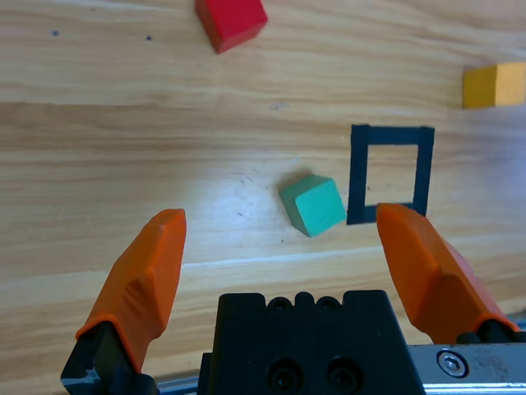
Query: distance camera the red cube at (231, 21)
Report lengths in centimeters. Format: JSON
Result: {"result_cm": 23.6}
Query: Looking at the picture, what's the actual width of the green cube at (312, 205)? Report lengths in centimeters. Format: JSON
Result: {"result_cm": 5.1}
